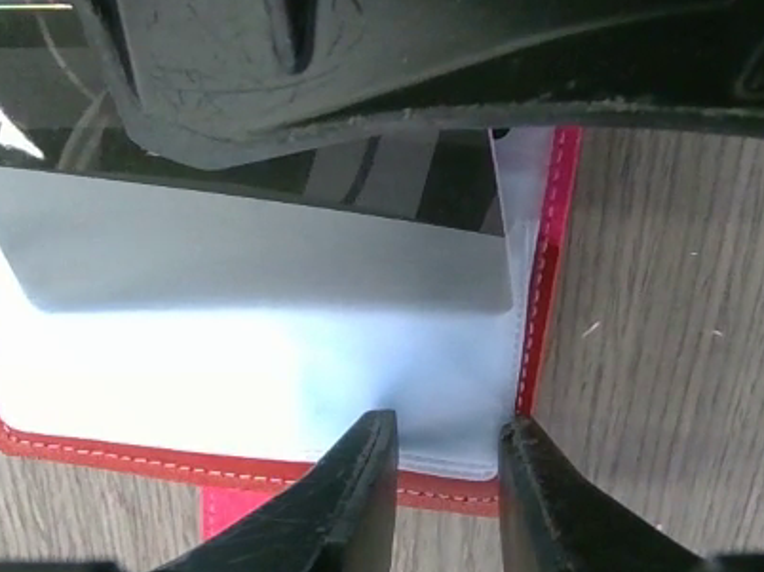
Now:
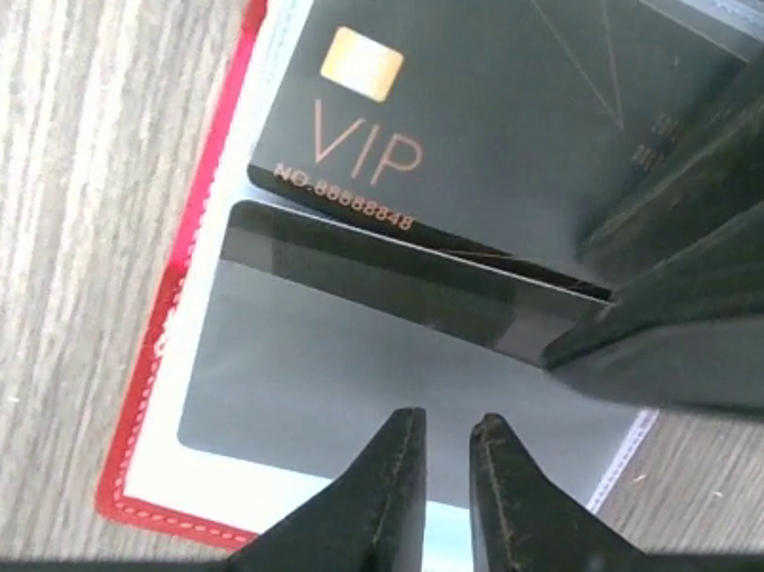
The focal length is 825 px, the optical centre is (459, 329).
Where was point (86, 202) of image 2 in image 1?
out of view
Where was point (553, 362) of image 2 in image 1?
moved
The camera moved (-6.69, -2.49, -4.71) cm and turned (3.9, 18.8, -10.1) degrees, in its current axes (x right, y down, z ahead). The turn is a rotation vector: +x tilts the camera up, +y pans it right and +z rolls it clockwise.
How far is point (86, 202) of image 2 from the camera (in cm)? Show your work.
In image 1: out of view, so can't triangulate
Depth ≈ 14.7 cm
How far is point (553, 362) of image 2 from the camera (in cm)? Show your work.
In image 1: it moved, so can't triangulate
Depth ≈ 13.3 cm
